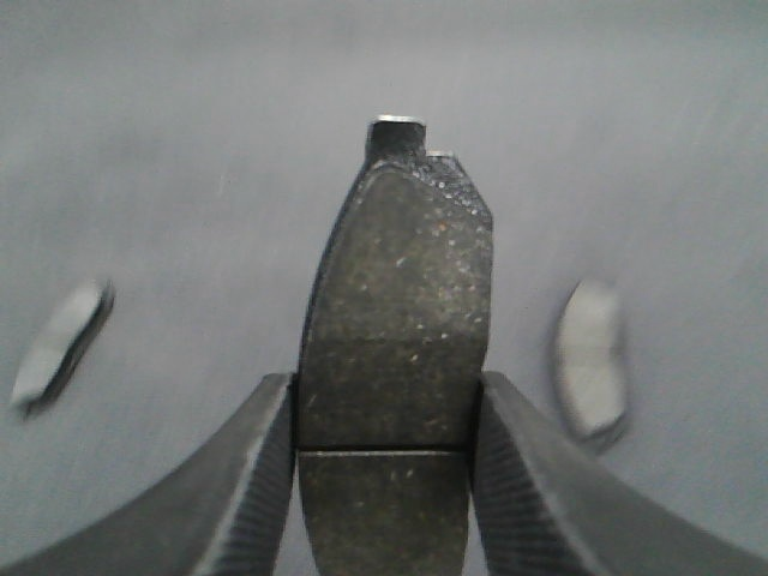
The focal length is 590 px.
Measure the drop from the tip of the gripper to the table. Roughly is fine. 23 centimeters
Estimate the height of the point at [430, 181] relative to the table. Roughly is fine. 26 centimeters
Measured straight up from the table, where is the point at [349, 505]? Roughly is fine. 22 centimeters
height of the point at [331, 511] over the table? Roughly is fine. 22 centimeters
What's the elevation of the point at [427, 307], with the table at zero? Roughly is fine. 25 centimeters
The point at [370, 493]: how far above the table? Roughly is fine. 22 centimeters
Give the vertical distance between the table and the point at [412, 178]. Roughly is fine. 26 centimeters
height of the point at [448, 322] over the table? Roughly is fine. 24 centimeters
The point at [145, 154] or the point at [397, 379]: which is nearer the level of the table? the point at [145, 154]
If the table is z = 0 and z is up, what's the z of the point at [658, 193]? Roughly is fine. 0 centimeters
